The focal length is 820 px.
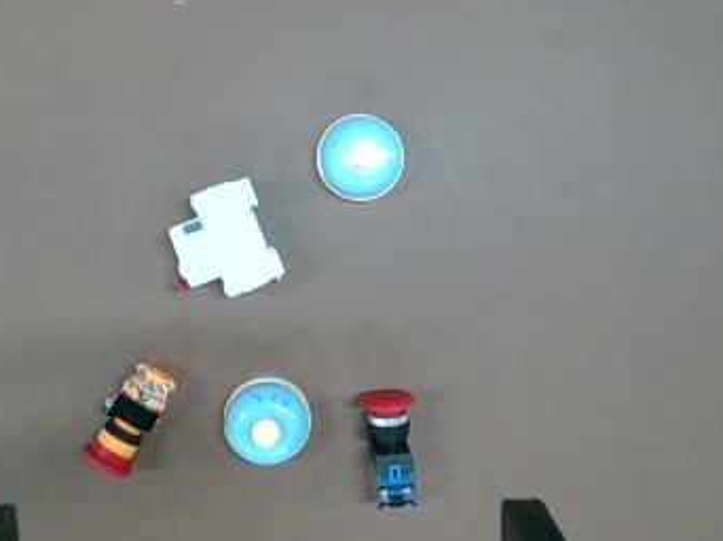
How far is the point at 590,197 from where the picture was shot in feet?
2.052

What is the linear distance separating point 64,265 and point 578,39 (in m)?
0.421

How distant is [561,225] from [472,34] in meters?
0.158

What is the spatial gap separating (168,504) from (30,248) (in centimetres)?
21.6

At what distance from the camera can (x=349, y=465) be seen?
622 millimetres

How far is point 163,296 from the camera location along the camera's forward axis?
0.603 metres

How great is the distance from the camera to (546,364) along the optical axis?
2.066ft

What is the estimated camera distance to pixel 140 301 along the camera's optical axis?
602 millimetres

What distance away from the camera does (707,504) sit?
25.43 inches

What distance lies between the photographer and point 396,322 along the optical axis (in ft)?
2.031

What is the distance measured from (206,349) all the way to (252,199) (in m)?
0.121

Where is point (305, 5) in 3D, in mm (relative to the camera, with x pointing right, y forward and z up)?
(-42, 600, 199)

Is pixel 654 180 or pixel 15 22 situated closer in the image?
pixel 15 22

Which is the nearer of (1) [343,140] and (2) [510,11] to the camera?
(1) [343,140]

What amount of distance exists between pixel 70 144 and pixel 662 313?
462 millimetres

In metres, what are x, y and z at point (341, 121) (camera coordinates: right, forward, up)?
(-0.015, 0.585, 0.108)

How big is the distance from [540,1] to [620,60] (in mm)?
76

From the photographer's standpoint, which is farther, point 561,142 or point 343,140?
point 561,142

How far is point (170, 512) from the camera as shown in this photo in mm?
613

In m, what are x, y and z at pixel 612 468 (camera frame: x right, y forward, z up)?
(0.188, 0.638, -0.148)

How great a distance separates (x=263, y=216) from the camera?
606 mm
